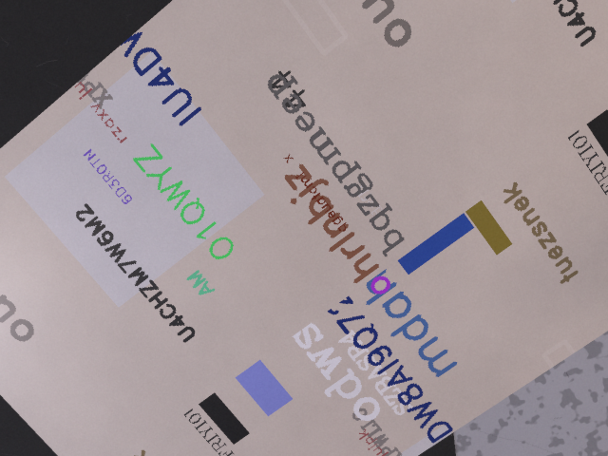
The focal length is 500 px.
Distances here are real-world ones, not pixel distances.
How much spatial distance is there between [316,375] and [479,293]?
7.7 cm

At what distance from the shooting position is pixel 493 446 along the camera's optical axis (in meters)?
0.218

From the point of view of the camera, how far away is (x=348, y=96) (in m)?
0.191

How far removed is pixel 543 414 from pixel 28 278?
0.227 m

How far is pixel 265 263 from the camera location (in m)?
0.204

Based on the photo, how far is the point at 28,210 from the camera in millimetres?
201

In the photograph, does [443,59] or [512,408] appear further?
[512,408]

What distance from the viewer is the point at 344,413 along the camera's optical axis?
0.215 m

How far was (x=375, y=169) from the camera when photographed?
0.196m

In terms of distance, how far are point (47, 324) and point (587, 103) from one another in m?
0.236

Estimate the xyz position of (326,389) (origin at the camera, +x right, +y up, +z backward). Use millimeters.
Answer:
(10, -70, -214)

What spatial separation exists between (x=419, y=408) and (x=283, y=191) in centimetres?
11.0

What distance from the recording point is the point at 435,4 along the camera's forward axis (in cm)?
18.4

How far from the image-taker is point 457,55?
18.7cm

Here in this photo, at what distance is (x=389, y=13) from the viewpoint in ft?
0.607

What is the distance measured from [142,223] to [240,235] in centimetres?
4.0

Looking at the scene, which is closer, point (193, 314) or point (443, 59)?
point (443, 59)

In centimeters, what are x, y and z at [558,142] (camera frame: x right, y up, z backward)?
(9.9, 3.3, -19.3)

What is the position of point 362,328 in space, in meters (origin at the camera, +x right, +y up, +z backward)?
(0.025, -0.042, -0.208)

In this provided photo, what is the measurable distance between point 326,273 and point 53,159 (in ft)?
0.388
